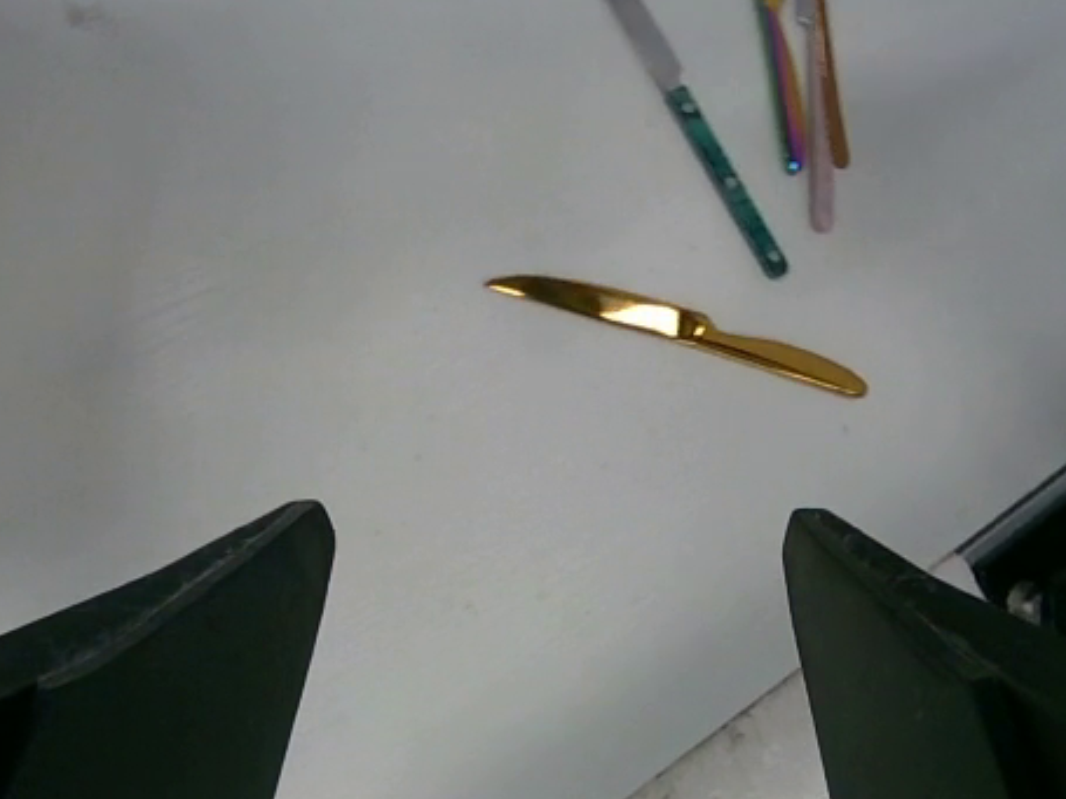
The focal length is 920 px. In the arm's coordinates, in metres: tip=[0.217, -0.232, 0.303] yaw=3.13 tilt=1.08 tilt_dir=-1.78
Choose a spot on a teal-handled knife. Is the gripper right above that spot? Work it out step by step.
Teal-handled knife: at (675, 90)
Where the gripper would land: (363, 551)
Gap right in the image: about 0.152 m
Gap up in the image: about 0.245 m
Image right, in the arm's axes = (cos(yaw), sin(yaw)) = (cos(3.13), sin(3.13)) = (-1.000, 0.012)
Image up, in the arm's axes = (-sin(yaw), cos(yaw)) = (-0.012, -1.000)
Move = gap right * image right + gap up * image up = 0.152 * (-1.000, 0.012) + 0.245 * (-0.012, -1.000) = (-0.155, -0.243) m
Goal = tip + move = (0.217, -0.232) + (-0.155, -0.243) = (0.062, -0.475) m
Length of the move = sqrt((-0.155)^2 + (-0.243)^2) = 0.288 m
Lined up (within 0.02 m)? 0.288 >= 0.02, so no
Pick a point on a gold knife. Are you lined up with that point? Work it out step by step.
Gold knife: at (675, 333)
Where the gripper would land: (363, 551)
Gap right in the image: about 0.154 m
Gap up in the image: about 0.113 m
Image right, in the arm's axes = (cos(yaw), sin(yaw)) = (cos(3.13), sin(3.13)) = (-1.000, 0.012)
Image up, in the arm's axes = (-sin(yaw), cos(yaw)) = (-0.012, -1.000)
Move = gap right * image right + gap up * image up = 0.154 * (-1.000, 0.012) + 0.113 * (-0.012, -1.000) = (-0.155, -0.111) m
Goal = tip + move = (0.217, -0.232) + (-0.155, -0.111) = (0.062, -0.343) m
Length of the move = sqrt((-0.155)^2 + (-0.111)^2) = 0.191 m
Lined up (within 0.02 m)? 0.191 >= 0.02, so no
